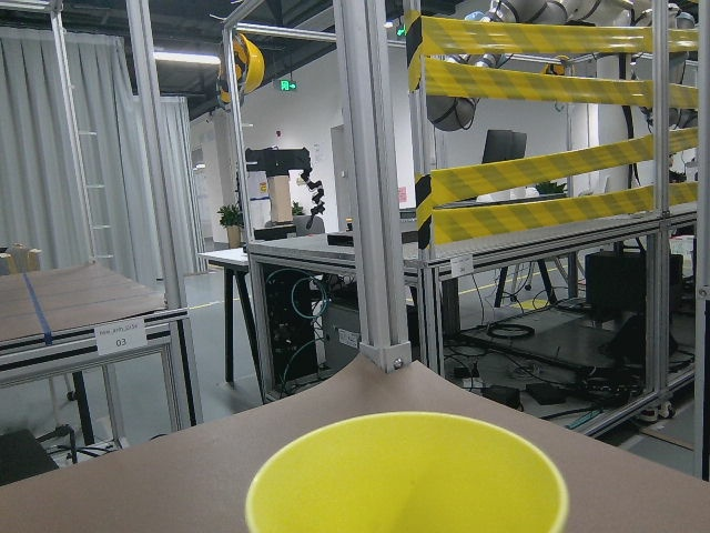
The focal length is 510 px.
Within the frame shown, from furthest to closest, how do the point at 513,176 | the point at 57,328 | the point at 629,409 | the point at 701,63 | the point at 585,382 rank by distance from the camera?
the point at 585,382 → the point at 629,409 → the point at 513,176 → the point at 57,328 → the point at 701,63

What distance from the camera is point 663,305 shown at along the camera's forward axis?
2.005 metres

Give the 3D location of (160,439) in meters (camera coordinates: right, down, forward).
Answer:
(-0.135, 0.118, 0.355)

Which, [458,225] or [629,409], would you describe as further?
[629,409]

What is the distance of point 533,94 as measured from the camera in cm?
150.8

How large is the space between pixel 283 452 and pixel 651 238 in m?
2.132

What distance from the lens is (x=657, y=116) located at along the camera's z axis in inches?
73.34

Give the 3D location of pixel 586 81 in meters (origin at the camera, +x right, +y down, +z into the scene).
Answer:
(0.743, -0.601, 1.653)

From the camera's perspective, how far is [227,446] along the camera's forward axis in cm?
34.0

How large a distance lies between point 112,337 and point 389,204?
0.667 meters

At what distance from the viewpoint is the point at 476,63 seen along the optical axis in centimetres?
158.8

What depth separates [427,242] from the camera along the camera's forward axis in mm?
1304

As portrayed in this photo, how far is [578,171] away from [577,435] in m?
1.528

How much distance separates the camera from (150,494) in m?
0.294

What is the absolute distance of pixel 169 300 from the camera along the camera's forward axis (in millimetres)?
942

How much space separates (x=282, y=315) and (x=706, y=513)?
223.2cm

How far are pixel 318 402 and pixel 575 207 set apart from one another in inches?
59.56

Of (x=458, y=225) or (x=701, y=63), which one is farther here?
(x=458, y=225)

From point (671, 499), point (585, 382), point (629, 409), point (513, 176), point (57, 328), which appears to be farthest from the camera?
point (585, 382)

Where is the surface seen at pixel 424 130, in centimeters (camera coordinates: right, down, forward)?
(16.9, -33.7, 125.7)

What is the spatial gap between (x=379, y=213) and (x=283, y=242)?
181.1 cm

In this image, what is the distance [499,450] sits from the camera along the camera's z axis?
7.53 inches
